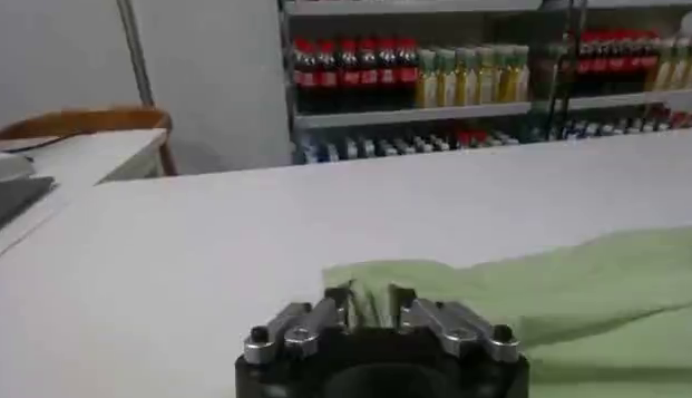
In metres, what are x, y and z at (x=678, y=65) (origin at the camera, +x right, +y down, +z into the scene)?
(1.336, -0.537, 1.473)

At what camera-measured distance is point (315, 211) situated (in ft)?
1.42

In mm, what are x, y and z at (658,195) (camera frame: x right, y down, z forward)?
(375, -4, 436)

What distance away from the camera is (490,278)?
0.992ft

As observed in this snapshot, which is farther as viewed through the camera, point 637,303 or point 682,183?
point 682,183

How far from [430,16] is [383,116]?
58.0 cm

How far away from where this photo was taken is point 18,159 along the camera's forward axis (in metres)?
0.60

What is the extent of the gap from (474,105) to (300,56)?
662 mm

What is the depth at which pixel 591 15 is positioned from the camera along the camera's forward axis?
1.66 meters

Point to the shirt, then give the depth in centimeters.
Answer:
[525,297], 27.8 centimeters

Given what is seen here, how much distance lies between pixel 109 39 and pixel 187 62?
32.5 cm

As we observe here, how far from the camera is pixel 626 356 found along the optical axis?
0.22m

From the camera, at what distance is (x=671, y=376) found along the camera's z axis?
21.0 cm

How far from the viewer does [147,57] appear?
164.7cm

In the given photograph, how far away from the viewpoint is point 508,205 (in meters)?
0.43

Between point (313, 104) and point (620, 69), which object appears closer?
point (313, 104)

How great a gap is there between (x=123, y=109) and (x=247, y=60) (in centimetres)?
57.1

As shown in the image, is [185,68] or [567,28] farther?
[185,68]
